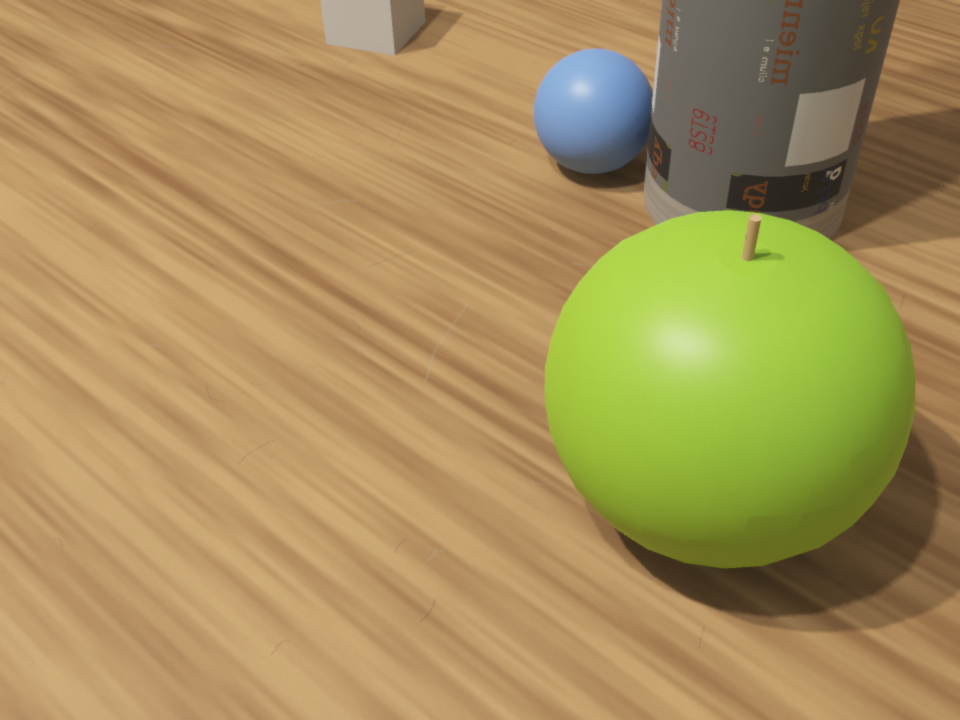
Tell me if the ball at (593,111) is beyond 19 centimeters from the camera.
Yep
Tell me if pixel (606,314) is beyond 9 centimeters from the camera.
Yep
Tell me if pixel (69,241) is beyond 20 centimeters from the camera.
Yep
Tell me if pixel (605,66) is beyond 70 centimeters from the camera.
Nope
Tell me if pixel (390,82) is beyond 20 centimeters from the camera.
Yep
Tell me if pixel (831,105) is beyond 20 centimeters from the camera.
Yep
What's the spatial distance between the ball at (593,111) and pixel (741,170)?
Roughly 5.7 centimeters
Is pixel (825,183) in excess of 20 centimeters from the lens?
Yep
